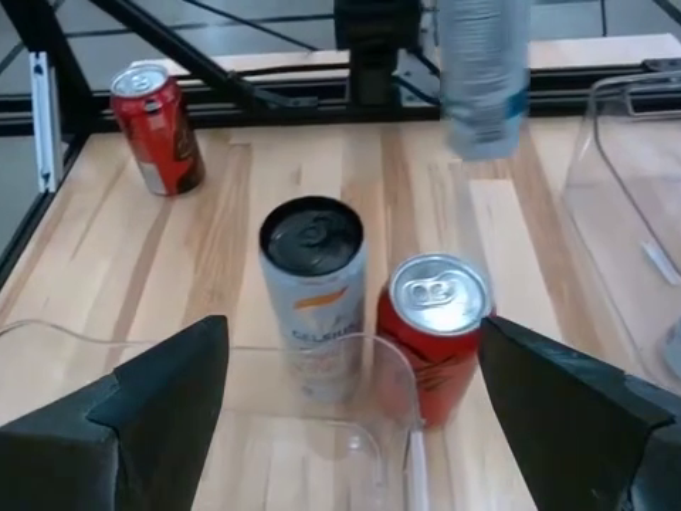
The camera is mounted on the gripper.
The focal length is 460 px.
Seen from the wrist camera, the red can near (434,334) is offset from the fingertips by 0.052 m right.
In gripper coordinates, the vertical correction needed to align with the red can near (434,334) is 0.063 m down.
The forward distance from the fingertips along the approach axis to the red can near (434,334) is 0.110 m.
